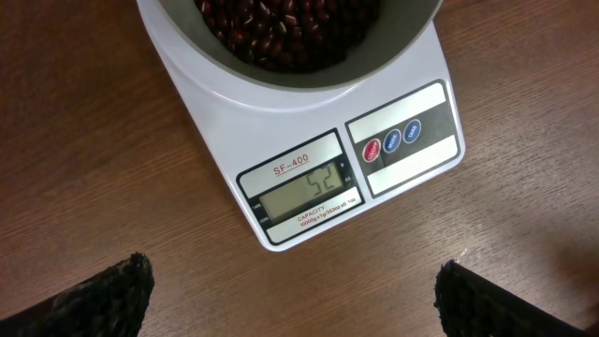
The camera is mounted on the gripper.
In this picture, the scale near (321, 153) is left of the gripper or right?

right

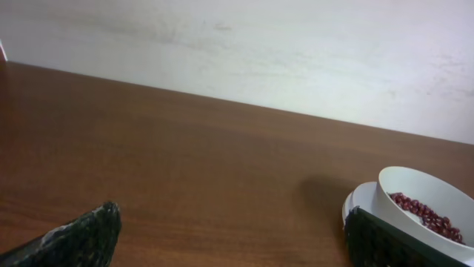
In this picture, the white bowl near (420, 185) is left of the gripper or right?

right

